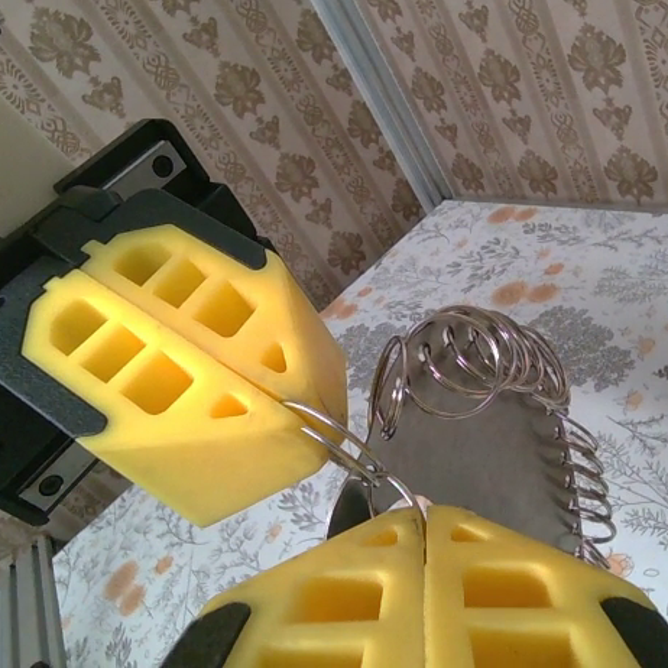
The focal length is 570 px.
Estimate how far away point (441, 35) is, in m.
0.702
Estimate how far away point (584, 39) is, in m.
0.567
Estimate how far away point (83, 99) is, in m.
0.639
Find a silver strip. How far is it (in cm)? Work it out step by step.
Pixel: (378, 83)
Edge pixels: (362, 94), (393, 77)
Span in pixels = sqrt((393 - 362)^2 + (94 - 77)^2) = 35 px
Real span: about 5.3 cm
Distance from the camera = focal length * real span / span in pixels = 570 * 5.3 / 35 = 86.3 cm
